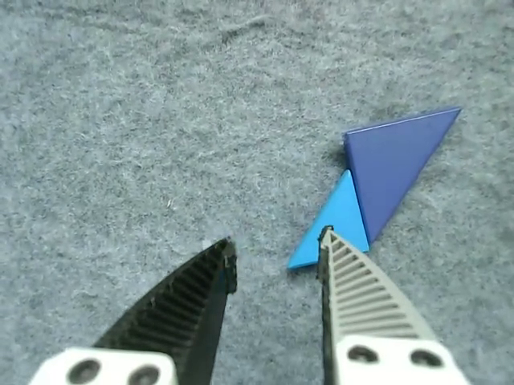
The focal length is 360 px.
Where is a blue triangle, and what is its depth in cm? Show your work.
Position in the image: (388, 154)
Edges: (348, 131), (417, 177)
Apparent size = sqrt((417 - 348)**2 + (177 - 131)**2) = 83 px
Real size ~ 3.3 cm
Distance = focal length * real size / apparent size = 360 * 3.3 / 83 = 14.3 cm
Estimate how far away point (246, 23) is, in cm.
15.9
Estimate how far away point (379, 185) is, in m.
0.146
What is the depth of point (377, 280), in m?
0.100
